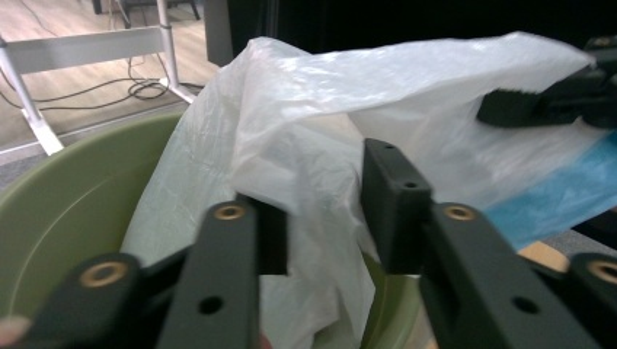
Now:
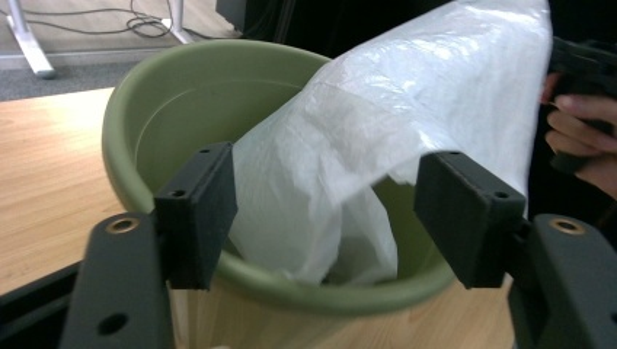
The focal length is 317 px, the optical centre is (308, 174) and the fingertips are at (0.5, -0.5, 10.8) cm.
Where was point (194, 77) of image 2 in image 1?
[110, 167]
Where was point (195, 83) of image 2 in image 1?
[111, 173]
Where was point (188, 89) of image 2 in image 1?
[102, 181]
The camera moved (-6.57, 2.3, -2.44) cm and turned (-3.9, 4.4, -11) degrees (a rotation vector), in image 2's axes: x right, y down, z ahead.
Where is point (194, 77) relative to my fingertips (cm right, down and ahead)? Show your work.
Same point in image 1: (110, 167)
Lens distortion: small
Corrected for the turn = (110, 167) rotated by (3.9, -4.4, 11) degrees = (80, 102)
Parallax in x = 80 - 194 = -114 px
Pixels from centre = 80 - 308 = -228 px
Depth = (focal length * move right - pixels from centre * move ahead) / parallax = (317 * (-6.57) - (-228) * (-2.44)) / (-114) = (-2082.69 - 556.32) / (-114) = -2639.01 / (-114) = 23.1 cm
Right of the camera = (x - centre x) * depth / focal length = (194 - 308) * 23.1 / 317 = -8.3 cm
Down from the camera = (y - centre y) * depth / focal length = (77 - 174) * 23.1 / 317 = -7.1 cm
Offset = (right, down, depth) - fingertips = (-8.3, -7.1, 23.1) - (0.5, -0.5, 10.8) = (-8.8, -6.6, 12.3) cm
Between the fingers? no
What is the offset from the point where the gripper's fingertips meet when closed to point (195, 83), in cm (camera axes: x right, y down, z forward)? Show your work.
Same point in image 1: (111, 173)
Lens distortion: small
Corrected for the turn = (111, 173) rotated by (3.9, -4.4, 11) degrees = (80, 109)
Parallax in x = 80 - 195 = -115 px
Pixels from centre = 80 - 308 = -228 px
Depth = (focal length * move right - pixels from centre * move ahead) / parallax = (317 * (-6.57) - (-228) * (-2.44)) / (-115) = (-2082.69 - 556.32) / (-115) = -2639.01 / (-115) = 22.9 cm
Right of the camera = (x - centre x) * depth / focal length = (195 - 308) * 22.9 / 317 = -8.2 cm
Down from the camera = (y - centre y) * depth / focal length = (83 - 174) * 22.9 / 317 = -6.6 cm
Offset = (right, down, depth) - fingertips = (-8.2, -6.6, 22.9) - (0.5, -0.5, 10.8) = (-8.7, -6.1, 12.1) cm
Between the fingers? no
